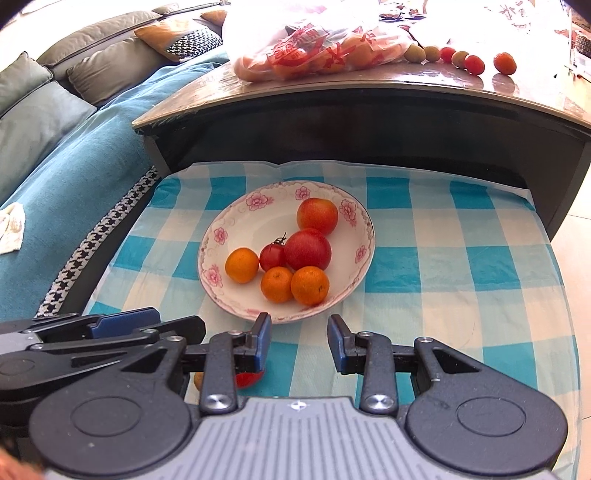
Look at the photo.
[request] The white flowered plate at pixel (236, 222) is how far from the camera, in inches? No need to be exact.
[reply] 13 inches
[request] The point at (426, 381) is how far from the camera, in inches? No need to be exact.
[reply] 3 inches
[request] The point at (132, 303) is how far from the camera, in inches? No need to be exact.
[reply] 12 inches
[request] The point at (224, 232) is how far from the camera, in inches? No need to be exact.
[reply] 12 inches
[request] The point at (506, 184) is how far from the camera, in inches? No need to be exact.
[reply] 11 inches
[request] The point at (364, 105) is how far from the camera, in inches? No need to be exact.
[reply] 10 inches
